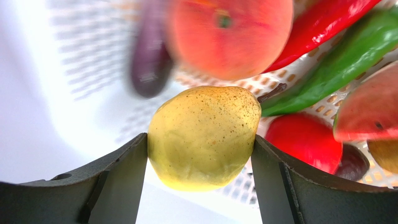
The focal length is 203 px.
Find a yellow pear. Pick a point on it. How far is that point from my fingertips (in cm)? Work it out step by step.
Where the fingertips would meet: at (200, 139), depth ~ 14.9 cm
Yellow pear: at (205, 117), depth ~ 11.7 cm
Ahead = object depth - fingertip depth = 11.7 - 14.9 = -3.2 cm
Right of the fingertips ~ 0.3 cm
Down from the fingertips ~ -1.7 cm
Total distance = sqrt(ahead**2 + right**2 + down**2) = sqrt((-3.2)**2 + 0.3**2 + (-1.7)**2) = 3.6 cm
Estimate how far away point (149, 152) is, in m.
0.13
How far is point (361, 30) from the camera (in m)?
0.14
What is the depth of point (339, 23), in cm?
13.9
